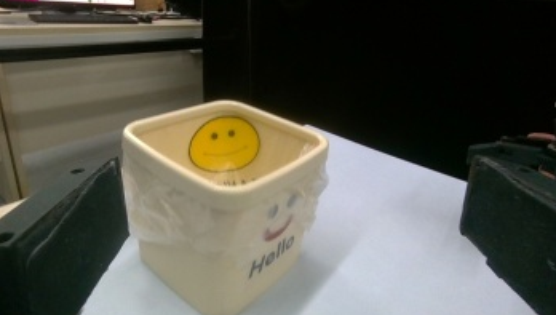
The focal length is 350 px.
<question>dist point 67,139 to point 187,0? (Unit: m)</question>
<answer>Roughly 0.895 meters.</answer>
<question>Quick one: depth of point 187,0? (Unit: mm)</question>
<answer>Roughly 1714 millimeters.</answer>
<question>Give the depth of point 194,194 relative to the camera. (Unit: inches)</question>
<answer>Roughly 10.2 inches.</answer>
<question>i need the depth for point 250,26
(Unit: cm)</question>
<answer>Roughly 120.6 centimeters.</answer>
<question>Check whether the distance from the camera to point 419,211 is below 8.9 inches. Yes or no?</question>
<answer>No.</answer>
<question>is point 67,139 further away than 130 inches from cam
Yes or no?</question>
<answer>No.</answer>
